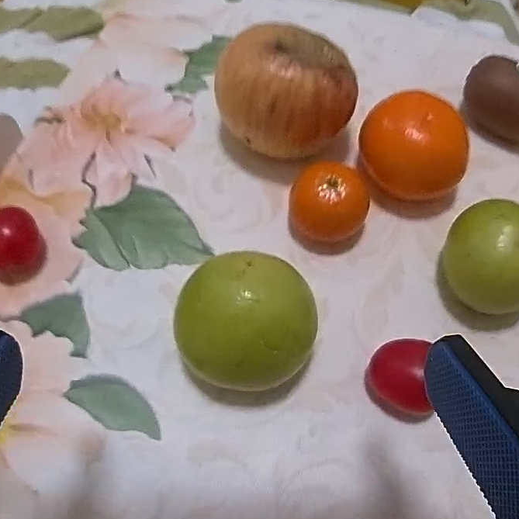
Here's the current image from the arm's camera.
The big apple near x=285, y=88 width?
6.8 centimeters
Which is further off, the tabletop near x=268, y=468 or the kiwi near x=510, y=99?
The kiwi
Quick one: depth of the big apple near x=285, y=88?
20.5 centimeters
